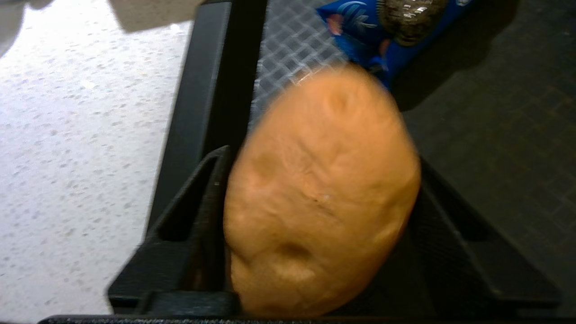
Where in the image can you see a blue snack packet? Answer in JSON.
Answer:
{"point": [382, 27]}
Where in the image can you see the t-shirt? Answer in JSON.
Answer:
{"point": null}
